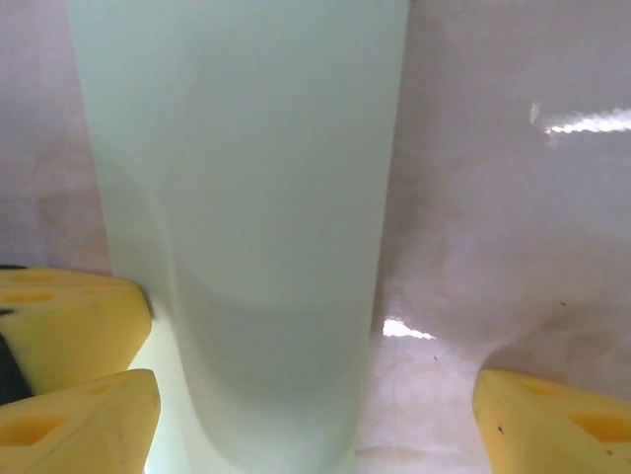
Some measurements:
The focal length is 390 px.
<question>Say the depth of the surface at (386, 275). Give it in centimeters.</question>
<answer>8.8</answer>
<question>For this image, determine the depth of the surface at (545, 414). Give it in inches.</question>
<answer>2.6</answer>
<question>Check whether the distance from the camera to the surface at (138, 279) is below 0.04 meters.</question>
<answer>No.</answer>
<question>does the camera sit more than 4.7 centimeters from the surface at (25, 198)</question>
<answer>Yes.</answer>
